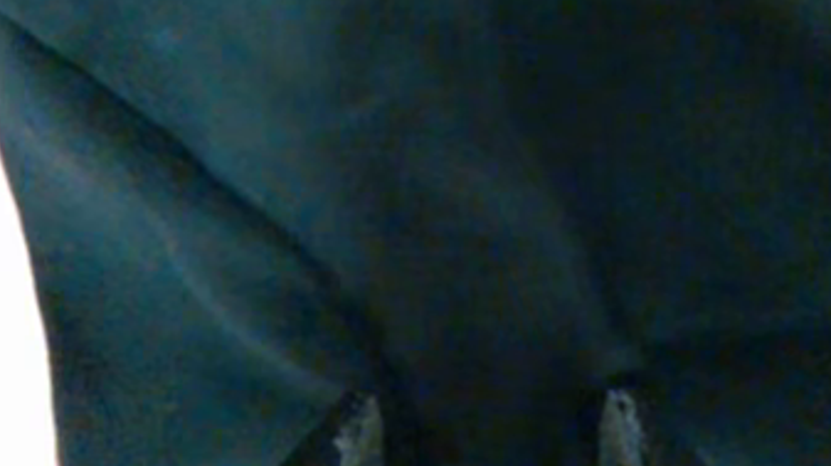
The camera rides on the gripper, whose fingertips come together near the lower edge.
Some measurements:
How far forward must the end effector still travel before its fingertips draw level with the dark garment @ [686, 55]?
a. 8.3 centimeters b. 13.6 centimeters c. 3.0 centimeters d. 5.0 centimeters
d
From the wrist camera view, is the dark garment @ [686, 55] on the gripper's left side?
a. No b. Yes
a
